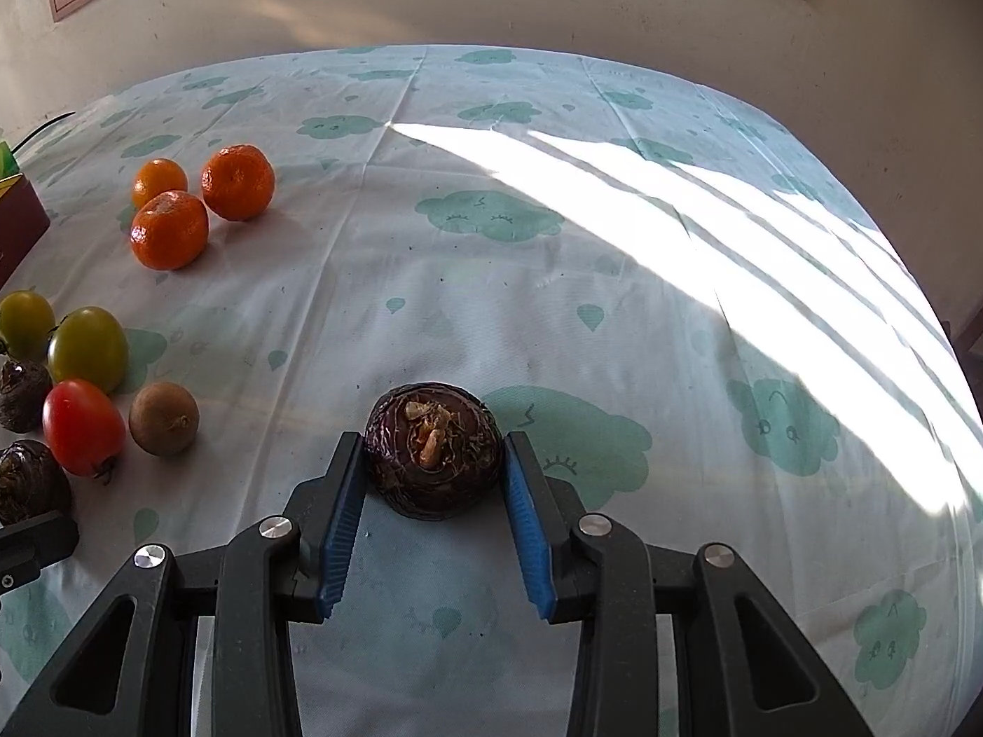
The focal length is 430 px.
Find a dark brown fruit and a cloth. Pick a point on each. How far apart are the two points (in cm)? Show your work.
Dark brown fruit: pixel (433, 439), depth ≈ 10.5 cm
Cloth: pixel (608, 249), depth ≈ 18.9 cm
Difference across the image ≈ 10.6 cm
Depth difference = 18.9 - 10.5 = 8.4 cm
Total distance = √(difference across the image² + depth difference²) = √(10.6² + 8.4²) = 13.5 cm
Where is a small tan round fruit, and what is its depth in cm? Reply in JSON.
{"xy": [164, 410], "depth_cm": 11.4}
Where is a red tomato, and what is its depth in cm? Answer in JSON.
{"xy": [83, 426], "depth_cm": 10.4}
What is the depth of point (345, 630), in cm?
9.4
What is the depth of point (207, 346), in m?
0.155
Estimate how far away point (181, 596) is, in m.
0.061
